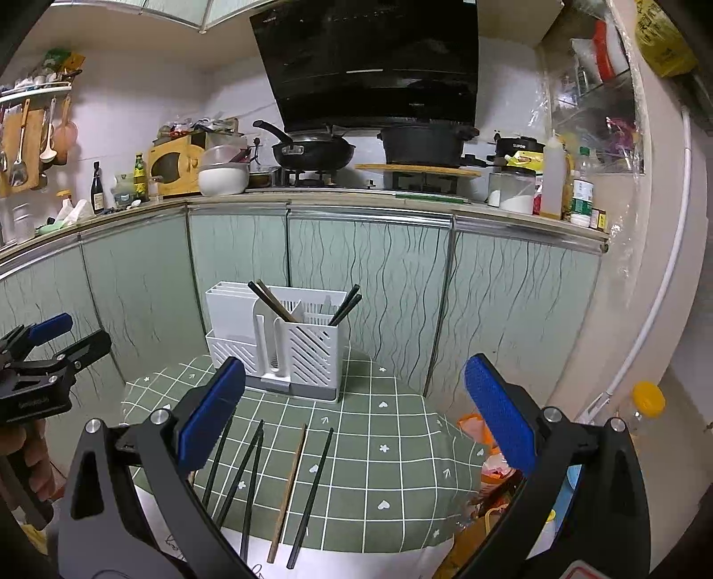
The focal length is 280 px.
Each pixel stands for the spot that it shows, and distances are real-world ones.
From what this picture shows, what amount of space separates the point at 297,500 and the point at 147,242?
87.2 cm

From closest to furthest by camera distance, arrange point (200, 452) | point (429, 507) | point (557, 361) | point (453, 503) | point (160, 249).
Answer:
point (200, 452) < point (429, 507) < point (453, 503) < point (557, 361) < point (160, 249)

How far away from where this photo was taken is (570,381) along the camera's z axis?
22.88 inches

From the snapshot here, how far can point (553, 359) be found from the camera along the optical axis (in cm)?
62.8

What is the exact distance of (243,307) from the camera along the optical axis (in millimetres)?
423

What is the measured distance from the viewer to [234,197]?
78.1 centimetres

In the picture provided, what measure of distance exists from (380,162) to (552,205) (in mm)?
802

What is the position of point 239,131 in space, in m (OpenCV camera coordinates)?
(-0.660, -0.885, 1.304)

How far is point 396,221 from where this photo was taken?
661 mm

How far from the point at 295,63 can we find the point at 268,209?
0.73 m

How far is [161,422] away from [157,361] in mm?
1030

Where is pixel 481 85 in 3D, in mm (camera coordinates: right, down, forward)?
(569, -890, 884)

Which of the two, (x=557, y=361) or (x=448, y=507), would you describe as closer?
(x=448, y=507)

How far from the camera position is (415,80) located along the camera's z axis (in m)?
0.83

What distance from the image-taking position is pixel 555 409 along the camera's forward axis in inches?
2.54

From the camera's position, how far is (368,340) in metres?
0.80

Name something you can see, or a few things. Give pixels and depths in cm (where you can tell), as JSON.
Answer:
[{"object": "yellow-capped bottle", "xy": [645, 401]}, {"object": "white slotted utensil holder", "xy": [276, 343], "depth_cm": 41.5}, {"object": "green checked cloth", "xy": [392, 472], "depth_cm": 32.2}]
